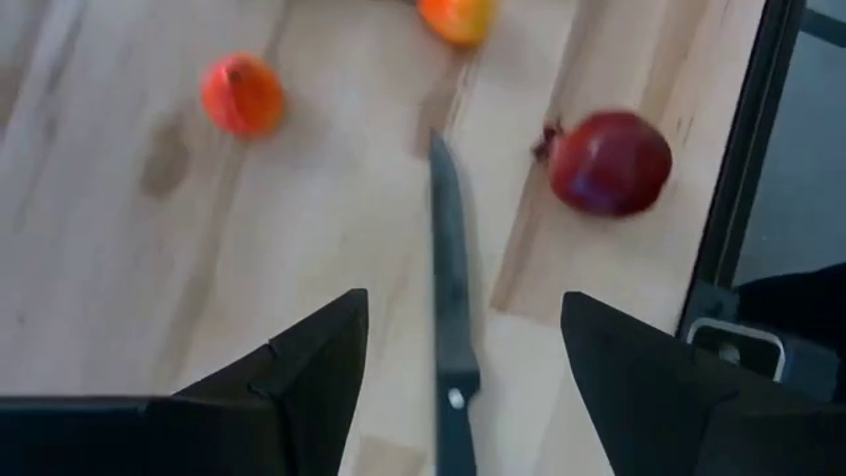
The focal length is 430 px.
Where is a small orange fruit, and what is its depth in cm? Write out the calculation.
Location: (242, 87)
Edges: (226, 130), (261, 60)
Size in pixels = √((261 − 226)² + (130 − 60)²) = 78 px
Real size ≈ 3.1 cm
Distance from the camera = focal length × real size ÷ size in pixels = 430 × 3.1 ÷ 78 = 17.1 cm
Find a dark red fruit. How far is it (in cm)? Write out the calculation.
Location: (610, 158)
Edges: (592, 115), (622, 215)
Size in pixels = √((622 − 592)² + (215 − 115)²) = 104 px
Real size ≈ 4.3 cm
Distance from the camera = focal length × real size ÷ size in pixels = 430 × 4.3 ÷ 104 = 17.8 cm
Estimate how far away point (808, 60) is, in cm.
23.8
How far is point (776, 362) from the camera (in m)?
0.159
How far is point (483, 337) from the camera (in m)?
0.199
